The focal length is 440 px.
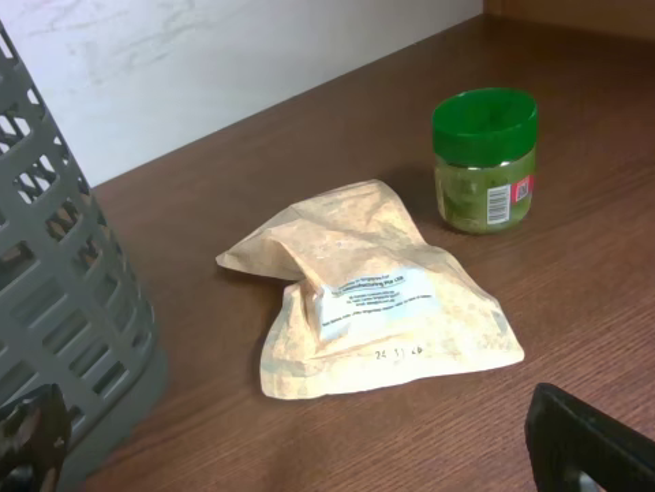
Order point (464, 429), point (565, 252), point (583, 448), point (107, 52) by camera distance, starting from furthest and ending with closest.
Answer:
point (107, 52) → point (565, 252) → point (464, 429) → point (583, 448)

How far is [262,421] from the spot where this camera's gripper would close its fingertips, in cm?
18.5

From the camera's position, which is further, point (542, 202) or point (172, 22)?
point (172, 22)

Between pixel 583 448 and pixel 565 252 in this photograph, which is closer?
pixel 583 448

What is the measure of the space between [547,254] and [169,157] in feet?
1.52

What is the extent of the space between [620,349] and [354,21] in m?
0.53

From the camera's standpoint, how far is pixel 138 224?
0.47 m

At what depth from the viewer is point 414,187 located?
0.40 meters

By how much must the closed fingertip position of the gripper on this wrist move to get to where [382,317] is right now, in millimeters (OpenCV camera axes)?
(37, 6, 159)

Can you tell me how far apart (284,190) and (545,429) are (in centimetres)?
37.9

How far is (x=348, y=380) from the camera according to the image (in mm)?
248

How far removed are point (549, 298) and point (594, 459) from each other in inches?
8.92

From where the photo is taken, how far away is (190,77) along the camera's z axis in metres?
0.55

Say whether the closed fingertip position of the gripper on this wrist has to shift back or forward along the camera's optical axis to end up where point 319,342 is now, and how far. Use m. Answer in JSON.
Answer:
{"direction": "forward", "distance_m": 0.158}

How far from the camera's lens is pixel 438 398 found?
25.0cm

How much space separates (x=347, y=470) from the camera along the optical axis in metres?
0.23

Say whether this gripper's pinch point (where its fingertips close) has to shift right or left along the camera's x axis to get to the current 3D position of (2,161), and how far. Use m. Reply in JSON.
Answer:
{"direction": "left", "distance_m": 0.127}

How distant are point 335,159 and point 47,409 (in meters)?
0.41

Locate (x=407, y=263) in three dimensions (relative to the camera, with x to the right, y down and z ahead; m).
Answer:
(0.049, 0.011, 0.281)

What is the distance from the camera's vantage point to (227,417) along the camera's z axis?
27.0 centimetres

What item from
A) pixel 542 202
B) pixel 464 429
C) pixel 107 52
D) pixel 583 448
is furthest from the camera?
pixel 107 52

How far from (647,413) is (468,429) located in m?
0.08

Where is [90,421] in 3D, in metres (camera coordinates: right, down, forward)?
(-0.137, 0.101, 0.246)

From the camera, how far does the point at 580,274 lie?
0.29 metres

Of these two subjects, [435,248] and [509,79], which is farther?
[509,79]

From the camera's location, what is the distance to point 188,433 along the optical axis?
267 millimetres

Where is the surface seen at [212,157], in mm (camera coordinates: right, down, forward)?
(-145, -110, 545)
